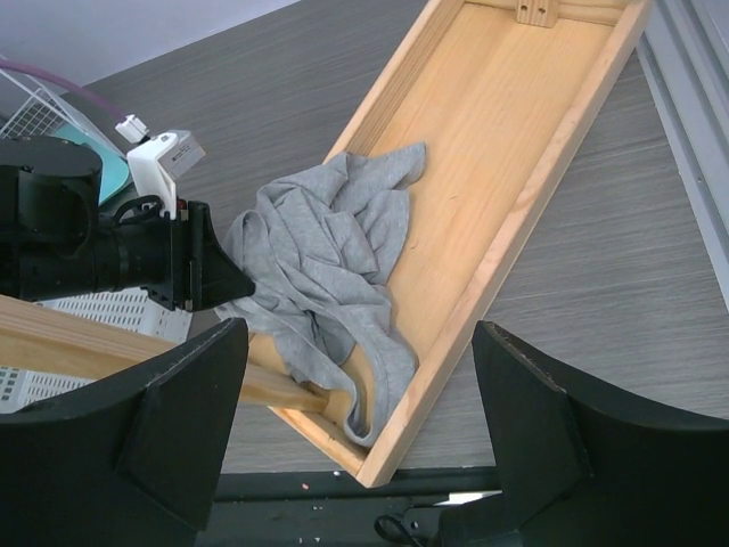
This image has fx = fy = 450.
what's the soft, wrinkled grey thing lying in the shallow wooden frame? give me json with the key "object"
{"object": "cloth"}
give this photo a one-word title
robotics
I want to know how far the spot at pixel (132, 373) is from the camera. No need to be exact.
Approximately 9 cm
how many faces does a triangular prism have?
a triangular prism has five faces.
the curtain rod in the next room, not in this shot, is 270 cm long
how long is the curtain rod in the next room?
the curtain rod is 270 cm long.
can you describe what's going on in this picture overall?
a black robot gripper on the left is reaching to a crumpled grey cloth that's partly inside a shallow wooden tray. the tray sits on a grey wood-grain surface, with white baskets over on the left. two dark gripper jaws show at the bottom of the view.
